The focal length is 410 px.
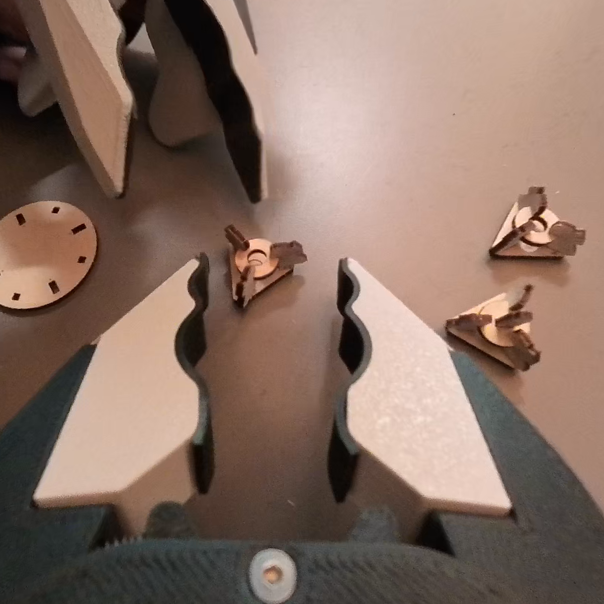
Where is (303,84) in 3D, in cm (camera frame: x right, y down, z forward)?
(0.0, -11.3, 20.8)

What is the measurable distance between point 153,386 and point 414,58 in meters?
0.217

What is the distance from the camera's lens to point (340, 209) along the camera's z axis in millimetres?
183

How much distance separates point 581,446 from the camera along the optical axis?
0.150 metres

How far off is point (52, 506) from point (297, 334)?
111 millimetres

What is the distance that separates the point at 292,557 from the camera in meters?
0.052

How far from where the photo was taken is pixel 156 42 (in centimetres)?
17.2

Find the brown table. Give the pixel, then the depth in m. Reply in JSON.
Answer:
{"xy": [445, 85], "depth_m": 0.208}

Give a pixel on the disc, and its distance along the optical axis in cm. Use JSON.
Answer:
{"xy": [36, 255], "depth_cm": 17.0}

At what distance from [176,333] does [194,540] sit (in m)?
0.050

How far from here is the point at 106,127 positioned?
0.111 metres

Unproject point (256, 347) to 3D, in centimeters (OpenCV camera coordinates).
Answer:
(-1.9, 1.8, 16.1)

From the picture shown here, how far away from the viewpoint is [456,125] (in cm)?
20.0

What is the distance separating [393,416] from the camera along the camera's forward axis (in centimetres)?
7.7

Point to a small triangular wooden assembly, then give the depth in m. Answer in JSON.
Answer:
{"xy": [260, 268], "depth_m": 0.157}

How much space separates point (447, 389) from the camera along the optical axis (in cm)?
8.4

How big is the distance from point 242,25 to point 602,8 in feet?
0.652
